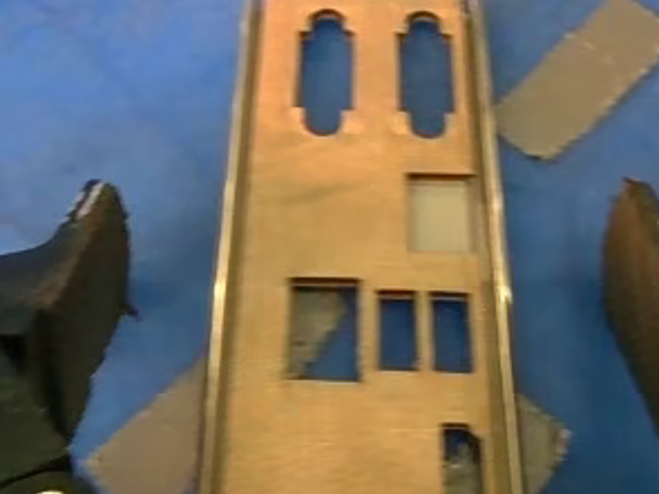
So how far away from us is the spot at (206, 293) in this picture? I need it in metres.
Answer:
0.186 m
So how far away from us is the spot at (570, 30) in this picture? I need it in metres.
Answer:
0.220 m
So how far away from us is the spot at (190, 159) in this picture? I need it in metres.
Answer:
0.201 m
So how far away from us is the spot at (81, 14) in this picture? I need it in metres.
Answer:
0.223 m
